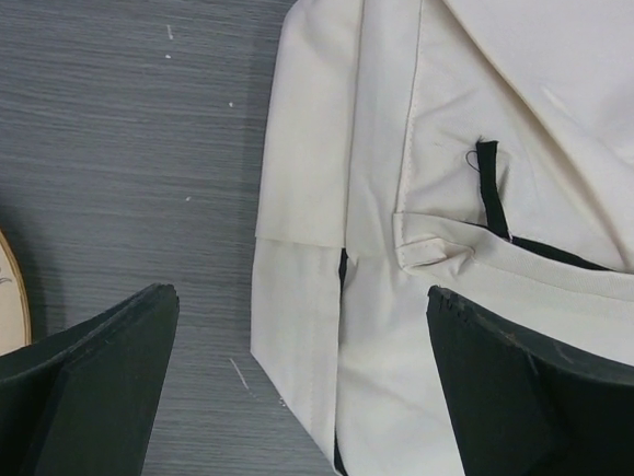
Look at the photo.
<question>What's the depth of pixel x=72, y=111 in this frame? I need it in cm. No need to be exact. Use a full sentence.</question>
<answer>The estimated depth of pixel x=72, y=111 from the camera is 29 cm.</answer>
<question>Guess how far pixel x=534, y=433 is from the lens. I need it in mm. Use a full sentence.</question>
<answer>The z-distance from the camera to pixel x=534, y=433 is 81 mm.</answer>
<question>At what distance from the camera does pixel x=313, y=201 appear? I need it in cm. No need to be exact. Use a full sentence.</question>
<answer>Seen from the camera, pixel x=313, y=201 lies at a depth of 26 cm.</answer>
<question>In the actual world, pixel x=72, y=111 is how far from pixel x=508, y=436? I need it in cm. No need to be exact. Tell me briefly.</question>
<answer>Straight-line distance, pixel x=72, y=111 to pixel x=508, y=436: 32 cm.</answer>
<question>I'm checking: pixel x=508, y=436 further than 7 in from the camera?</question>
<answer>nope</answer>
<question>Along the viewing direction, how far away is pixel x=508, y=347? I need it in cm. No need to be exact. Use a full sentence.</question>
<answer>Pixel x=508, y=347 has a depth from the camera of 9 cm.</answer>
